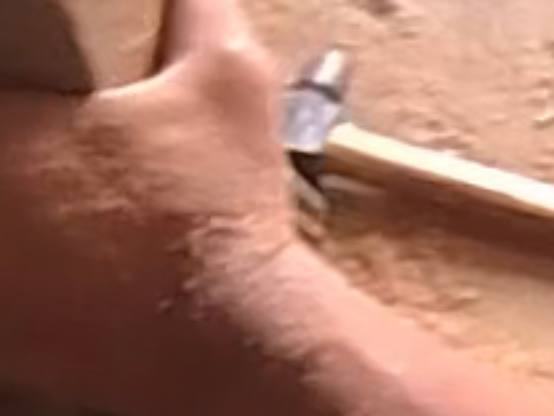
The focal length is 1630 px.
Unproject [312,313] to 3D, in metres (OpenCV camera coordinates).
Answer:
(0.008, 0.024, 0.380)

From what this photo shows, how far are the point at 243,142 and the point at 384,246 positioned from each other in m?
0.30

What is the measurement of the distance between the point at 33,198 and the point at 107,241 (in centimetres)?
2.0

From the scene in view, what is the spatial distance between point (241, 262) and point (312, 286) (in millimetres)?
19

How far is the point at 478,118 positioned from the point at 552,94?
0.128ft

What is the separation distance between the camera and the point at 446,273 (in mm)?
694

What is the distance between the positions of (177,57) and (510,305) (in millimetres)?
313

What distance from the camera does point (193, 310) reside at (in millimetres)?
398

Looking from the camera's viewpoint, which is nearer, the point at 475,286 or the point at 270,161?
the point at 270,161

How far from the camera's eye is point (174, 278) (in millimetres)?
400

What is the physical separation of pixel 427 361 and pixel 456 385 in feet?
0.04

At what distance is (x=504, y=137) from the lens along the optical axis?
2.445 ft

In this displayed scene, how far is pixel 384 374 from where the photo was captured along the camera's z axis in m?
0.35

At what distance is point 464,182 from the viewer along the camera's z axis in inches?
27.86

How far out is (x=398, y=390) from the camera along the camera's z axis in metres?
0.35

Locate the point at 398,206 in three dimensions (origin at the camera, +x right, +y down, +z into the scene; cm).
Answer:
(5.2, -0.1, 70.4)

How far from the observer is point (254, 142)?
1.343 feet

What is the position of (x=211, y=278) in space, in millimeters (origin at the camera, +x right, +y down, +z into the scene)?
(-16, 17, 399)

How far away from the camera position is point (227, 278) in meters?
0.40
